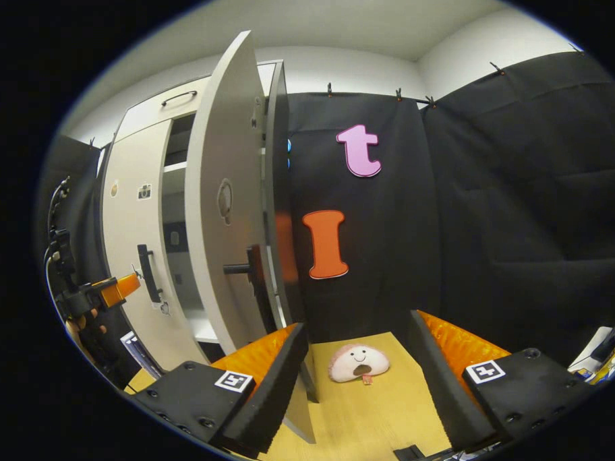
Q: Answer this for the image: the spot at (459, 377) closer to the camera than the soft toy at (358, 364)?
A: Yes
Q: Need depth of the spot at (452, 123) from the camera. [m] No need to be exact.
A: 0.84 meters
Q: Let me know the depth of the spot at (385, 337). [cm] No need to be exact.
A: 72 centimeters
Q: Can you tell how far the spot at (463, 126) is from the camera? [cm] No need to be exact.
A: 77 centimeters
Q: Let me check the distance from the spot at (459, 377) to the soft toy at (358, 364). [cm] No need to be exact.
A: 57 centimeters
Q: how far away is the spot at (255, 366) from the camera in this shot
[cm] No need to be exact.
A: 8 centimeters
